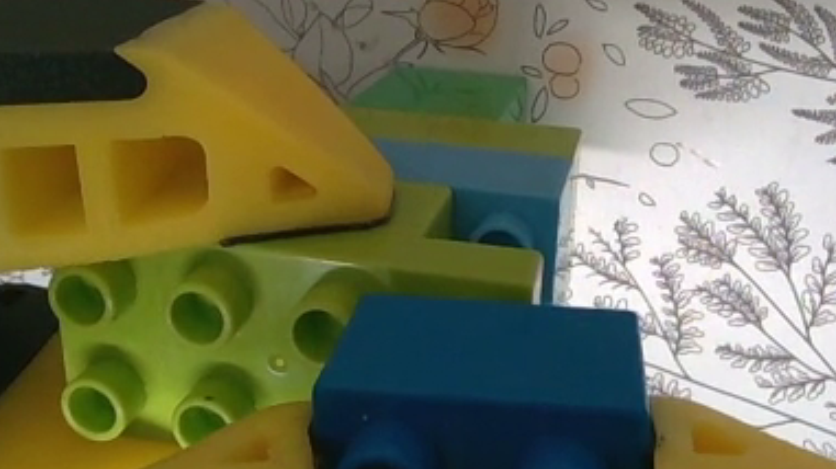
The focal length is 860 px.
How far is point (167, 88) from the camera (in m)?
0.098
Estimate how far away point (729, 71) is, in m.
0.191
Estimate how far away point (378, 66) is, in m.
0.208
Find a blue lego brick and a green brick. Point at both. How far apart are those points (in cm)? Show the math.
Blue lego brick: at (483, 437), depth ≈ 8.0 cm
Green brick: at (185, 342), depth ≈ 10.6 cm
Gap across the image ≈ 3.7 cm
Depth gap = 10.6 − 8.0 = 2.6 cm
Total distance = √(gap across the image² + depth gap²) = √(3.7² + 2.6²) = 4.5 cm
